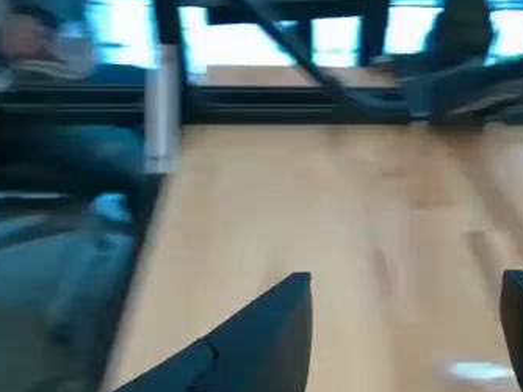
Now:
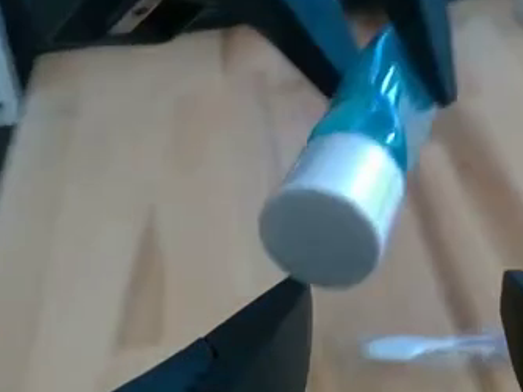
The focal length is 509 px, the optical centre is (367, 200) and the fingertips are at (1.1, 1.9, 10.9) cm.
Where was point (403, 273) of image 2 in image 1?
[472, 314]
